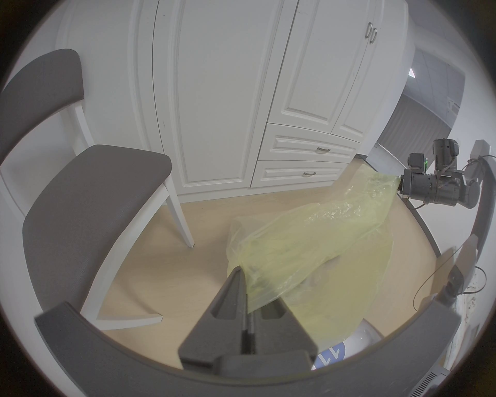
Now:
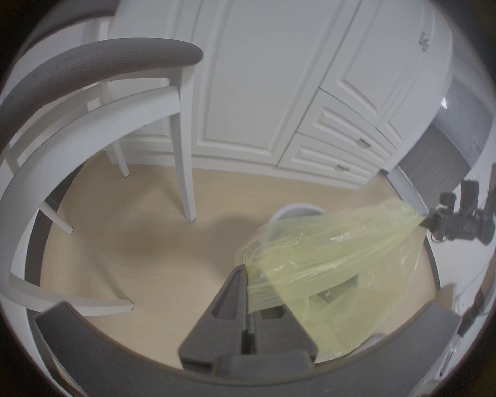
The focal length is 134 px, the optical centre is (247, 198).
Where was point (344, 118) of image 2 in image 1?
[297, 138]
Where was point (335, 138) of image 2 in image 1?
[293, 154]
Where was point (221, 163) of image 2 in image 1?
[205, 195]
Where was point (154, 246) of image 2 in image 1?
[168, 270]
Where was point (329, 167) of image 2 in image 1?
[296, 176]
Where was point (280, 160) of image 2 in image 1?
[251, 183]
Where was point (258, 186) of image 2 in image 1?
[238, 207]
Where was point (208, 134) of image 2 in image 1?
[189, 178]
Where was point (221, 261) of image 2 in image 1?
[218, 271]
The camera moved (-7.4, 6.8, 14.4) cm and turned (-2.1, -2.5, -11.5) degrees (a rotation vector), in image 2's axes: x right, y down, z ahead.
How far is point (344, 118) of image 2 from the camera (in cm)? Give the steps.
Match in image 1: (297, 138)
Lens distortion: too large to triangulate
Depth by eye ≈ 41.3 cm
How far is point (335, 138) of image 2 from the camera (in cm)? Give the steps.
Match in image 1: (293, 154)
Lens distortion: too large to triangulate
Depth by eye ≈ 49.1 cm
